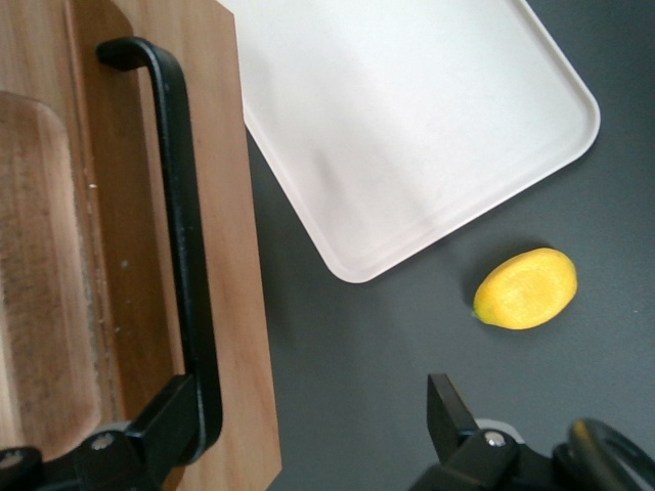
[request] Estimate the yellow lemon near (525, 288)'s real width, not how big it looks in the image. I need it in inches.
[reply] The yellow lemon near (525, 288): about 2.2 in.
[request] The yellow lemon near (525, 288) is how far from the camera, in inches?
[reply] The camera is 12.0 in from the yellow lemon near (525, 288).
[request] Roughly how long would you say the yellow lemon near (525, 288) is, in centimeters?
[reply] 8.4 cm.
